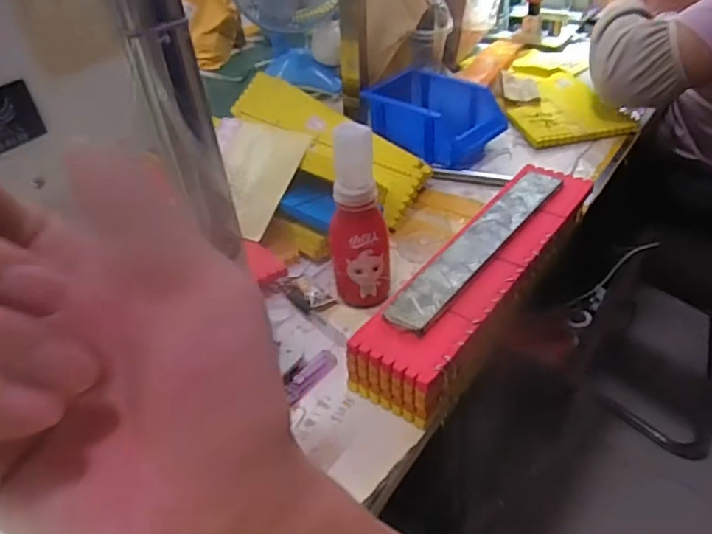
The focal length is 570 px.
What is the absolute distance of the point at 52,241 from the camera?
0.205 meters

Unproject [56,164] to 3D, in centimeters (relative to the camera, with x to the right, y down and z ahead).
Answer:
(-22.4, -7.6, 42.9)

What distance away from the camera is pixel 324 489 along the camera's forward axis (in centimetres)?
18.8

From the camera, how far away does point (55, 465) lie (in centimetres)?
16.7

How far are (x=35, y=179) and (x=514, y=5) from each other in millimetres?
1089

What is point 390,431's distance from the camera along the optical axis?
47.3cm

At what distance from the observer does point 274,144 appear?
0.733m

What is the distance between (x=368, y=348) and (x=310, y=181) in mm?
275

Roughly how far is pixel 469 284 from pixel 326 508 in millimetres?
347

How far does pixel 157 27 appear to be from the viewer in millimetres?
359

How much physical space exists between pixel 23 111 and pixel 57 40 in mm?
56

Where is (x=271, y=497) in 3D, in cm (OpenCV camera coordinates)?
(-2.6, 7.0, 17.3)

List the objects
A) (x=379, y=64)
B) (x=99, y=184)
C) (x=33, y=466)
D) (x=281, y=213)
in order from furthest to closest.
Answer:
(x=379, y=64), (x=281, y=213), (x=99, y=184), (x=33, y=466)

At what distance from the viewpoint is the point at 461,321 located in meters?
0.482

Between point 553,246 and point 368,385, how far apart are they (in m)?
0.241

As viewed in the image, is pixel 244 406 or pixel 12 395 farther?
pixel 244 406

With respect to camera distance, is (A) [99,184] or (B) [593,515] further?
(B) [593,515]

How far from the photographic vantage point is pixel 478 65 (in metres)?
1.041

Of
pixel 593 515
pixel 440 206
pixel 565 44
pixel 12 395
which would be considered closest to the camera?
pixel 12 395

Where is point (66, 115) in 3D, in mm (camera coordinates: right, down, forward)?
(-213, -112, 423)

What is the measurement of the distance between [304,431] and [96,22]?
0.355 m

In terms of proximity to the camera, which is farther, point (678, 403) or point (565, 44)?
point (678, 403)

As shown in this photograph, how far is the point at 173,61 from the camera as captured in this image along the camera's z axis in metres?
0.374
